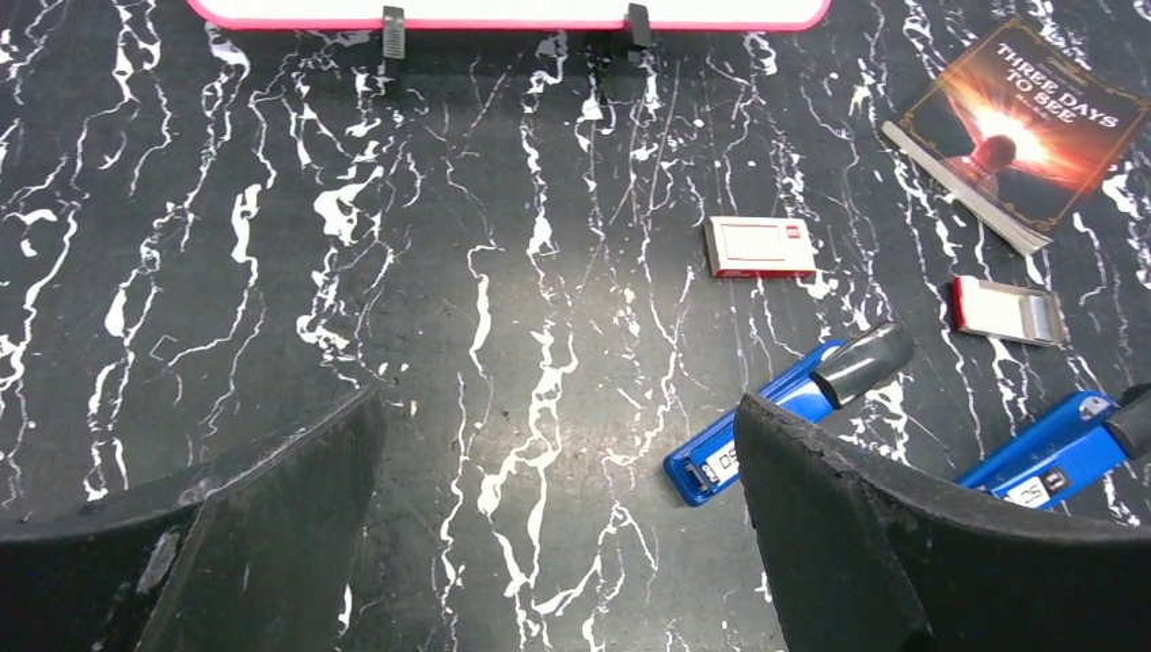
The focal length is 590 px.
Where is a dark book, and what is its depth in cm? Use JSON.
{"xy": [1017, 129], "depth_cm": 46.5}
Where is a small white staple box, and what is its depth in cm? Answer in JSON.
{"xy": [756, 245], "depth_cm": 38.6}
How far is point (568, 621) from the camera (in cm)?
30.2
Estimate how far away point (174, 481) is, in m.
0.088
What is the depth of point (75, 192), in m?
0.337
